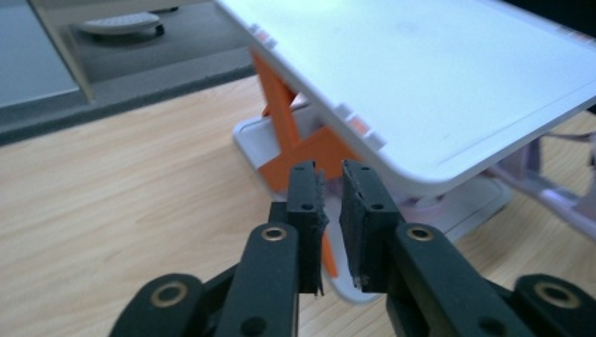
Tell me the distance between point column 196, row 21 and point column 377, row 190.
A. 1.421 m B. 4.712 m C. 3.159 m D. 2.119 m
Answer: D
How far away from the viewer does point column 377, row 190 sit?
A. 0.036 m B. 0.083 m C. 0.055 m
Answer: B
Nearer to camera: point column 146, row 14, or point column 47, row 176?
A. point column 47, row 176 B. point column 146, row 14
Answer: A
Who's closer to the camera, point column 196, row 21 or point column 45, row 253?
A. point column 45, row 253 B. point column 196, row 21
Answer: A
